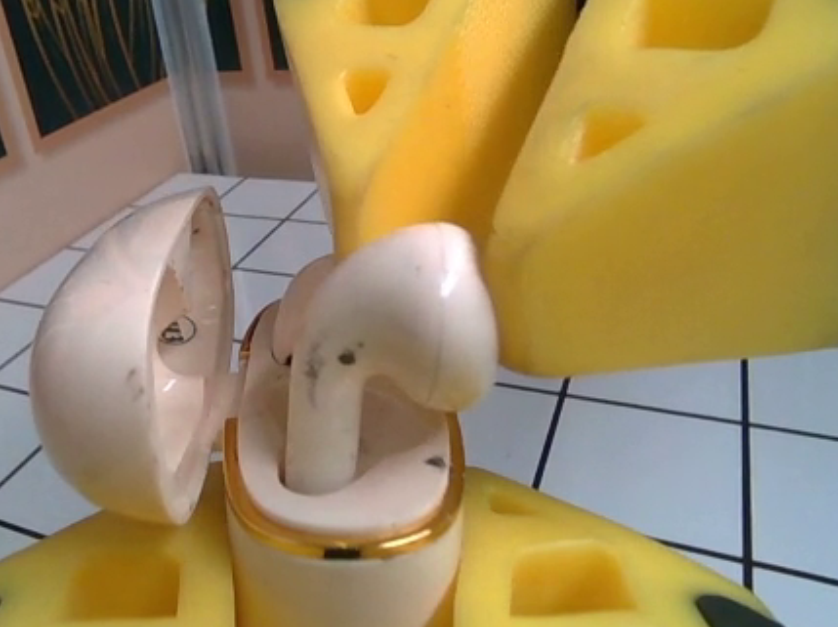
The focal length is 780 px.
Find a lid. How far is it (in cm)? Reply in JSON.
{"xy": [131, 381], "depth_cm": 7.0}
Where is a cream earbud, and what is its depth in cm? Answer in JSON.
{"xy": [399, 315], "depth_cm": 6.1}
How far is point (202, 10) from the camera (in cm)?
87.6
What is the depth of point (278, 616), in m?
0.070
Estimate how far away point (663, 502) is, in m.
0.390
